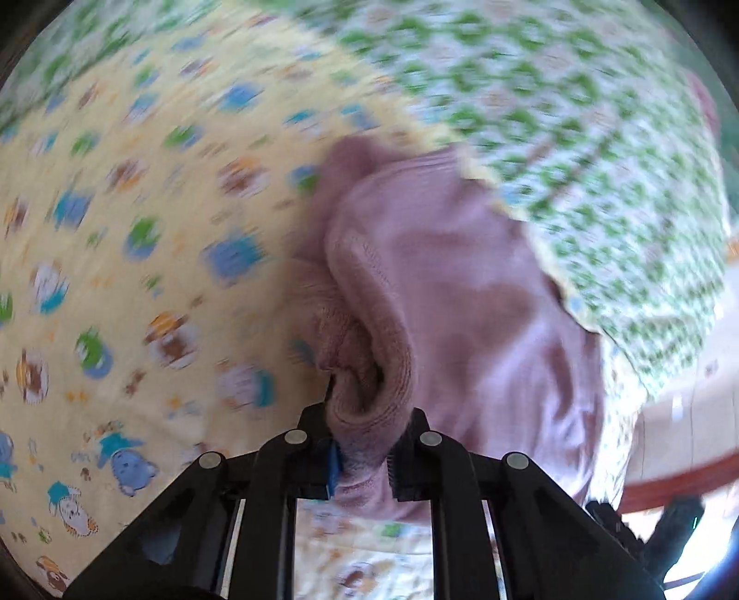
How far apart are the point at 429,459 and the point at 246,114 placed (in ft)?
0.886

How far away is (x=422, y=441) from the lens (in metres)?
0.074

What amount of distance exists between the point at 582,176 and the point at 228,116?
41.6 centimetres

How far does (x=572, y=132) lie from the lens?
0.229m

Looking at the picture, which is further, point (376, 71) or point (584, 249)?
point (584, 249)

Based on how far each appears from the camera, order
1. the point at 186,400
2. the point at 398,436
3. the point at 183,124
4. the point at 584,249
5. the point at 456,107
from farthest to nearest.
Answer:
the point at 584,249 > the point at 456,107 > the point at 183,124 > the point at 186,400 > the point at 398,436

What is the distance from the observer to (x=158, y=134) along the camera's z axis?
150 mm

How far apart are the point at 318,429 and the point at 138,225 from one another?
17.1cm

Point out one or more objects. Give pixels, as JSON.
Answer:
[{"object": "floor", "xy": [684, 416]}]

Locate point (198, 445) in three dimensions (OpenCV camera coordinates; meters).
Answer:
(-0.089, 0.072, 0.120)

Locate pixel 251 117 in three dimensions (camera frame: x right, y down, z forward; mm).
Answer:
(-98, -166, 189)

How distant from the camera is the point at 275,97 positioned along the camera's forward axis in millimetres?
201

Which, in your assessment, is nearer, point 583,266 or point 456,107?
point 456,107

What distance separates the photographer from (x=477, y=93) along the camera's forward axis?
0.836ft

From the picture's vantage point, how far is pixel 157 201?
146mm

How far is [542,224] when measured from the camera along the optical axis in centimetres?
35.9

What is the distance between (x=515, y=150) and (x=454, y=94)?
0.108 metres

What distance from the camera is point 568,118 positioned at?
8.57 inches
